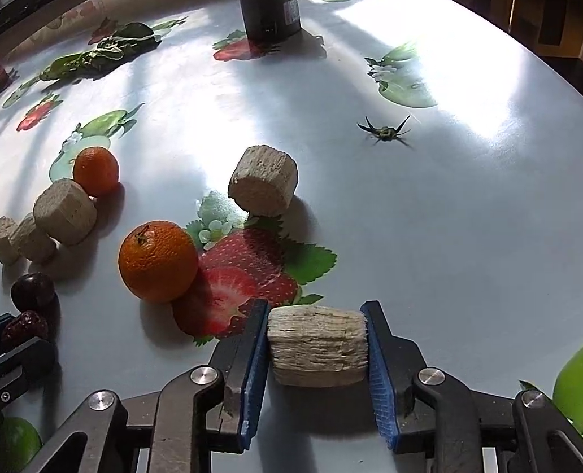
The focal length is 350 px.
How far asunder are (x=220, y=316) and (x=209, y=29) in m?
0.363

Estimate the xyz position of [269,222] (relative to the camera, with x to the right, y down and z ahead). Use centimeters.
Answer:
(-1.0, -0.7, 16.4)

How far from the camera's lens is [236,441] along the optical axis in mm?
65

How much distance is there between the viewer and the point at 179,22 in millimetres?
402

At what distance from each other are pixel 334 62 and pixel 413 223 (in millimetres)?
172

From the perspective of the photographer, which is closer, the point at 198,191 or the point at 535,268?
the point at 535,268

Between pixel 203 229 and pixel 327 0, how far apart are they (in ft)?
1.182

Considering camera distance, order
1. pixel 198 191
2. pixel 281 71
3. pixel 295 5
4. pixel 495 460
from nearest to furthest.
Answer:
pixel 495 460 < pixel 198 191 < pixel 281 71 < pixel 295 5

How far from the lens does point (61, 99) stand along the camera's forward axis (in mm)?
321

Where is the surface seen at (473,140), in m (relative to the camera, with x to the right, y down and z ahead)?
(0.100, -0.052, 0.168)

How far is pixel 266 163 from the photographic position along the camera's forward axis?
146mm

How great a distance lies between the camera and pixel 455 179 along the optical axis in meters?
0.160

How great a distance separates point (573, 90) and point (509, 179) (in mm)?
66

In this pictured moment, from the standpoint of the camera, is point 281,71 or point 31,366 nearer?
point 31,366

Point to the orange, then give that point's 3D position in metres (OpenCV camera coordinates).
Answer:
(157,261), at (-0.053, 0.010, 0.129)

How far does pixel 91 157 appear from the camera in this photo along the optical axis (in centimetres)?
17.8

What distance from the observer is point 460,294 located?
126mm

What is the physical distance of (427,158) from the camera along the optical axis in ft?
0.565
